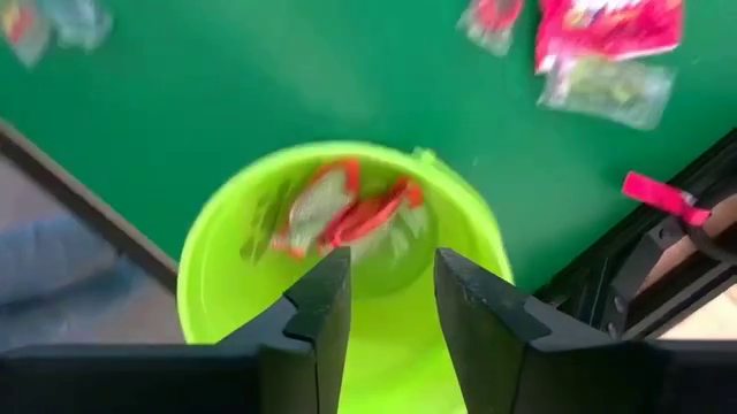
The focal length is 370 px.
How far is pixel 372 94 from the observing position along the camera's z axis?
24.6 cm

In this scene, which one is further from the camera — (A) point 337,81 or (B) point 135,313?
(B) point 135,313

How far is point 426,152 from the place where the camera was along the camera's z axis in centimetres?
24.7

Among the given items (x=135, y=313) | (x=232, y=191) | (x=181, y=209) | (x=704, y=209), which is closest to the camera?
(x=232, y=191)

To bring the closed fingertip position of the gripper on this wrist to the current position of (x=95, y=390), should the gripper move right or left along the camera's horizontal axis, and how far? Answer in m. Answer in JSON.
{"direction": "left", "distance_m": 0.036}

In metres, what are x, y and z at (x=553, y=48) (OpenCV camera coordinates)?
(0.113, -0.094, 0.226)

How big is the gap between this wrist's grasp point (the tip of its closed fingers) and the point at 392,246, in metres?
0.155

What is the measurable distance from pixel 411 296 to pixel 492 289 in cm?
19.0

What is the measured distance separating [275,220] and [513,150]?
161 mm

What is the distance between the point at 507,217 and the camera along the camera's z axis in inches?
10.23

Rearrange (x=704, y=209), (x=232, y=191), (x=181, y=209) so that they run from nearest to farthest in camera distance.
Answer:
1. (x=232, y=191)
2. (x=704, y=209)
3. (x=181, y=209)

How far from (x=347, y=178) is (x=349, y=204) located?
17 millimetres

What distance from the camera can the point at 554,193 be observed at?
253 mm

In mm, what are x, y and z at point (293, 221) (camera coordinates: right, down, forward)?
(-46, 11, 236)

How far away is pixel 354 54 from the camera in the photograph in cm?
24.0

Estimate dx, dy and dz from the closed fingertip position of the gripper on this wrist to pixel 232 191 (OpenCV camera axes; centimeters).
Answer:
(-6.4, -2.4, 3.9)

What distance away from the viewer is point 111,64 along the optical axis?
25.3 cm

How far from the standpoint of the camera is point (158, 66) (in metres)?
0.251

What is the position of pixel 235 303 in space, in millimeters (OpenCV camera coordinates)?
(-69, 52, 198)

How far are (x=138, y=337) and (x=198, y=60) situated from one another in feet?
0.771

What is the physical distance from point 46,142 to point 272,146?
0.558 ft

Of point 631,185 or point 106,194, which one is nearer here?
point 631,185

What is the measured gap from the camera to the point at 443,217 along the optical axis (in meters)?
0.253

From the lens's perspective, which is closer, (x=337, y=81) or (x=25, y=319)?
(x=337, y=81)

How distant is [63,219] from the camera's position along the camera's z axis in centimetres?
28.9

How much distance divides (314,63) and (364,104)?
0.041 meters

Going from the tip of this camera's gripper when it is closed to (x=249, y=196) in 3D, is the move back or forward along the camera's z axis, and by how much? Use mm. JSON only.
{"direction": "forward", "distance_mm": 72}
